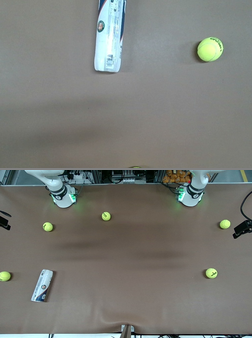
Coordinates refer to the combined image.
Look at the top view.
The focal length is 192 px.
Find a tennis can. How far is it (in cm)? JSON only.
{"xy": [110, 30], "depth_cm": 50.7}
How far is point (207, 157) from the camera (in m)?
0.65
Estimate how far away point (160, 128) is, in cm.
62.4
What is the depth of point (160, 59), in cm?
58.0
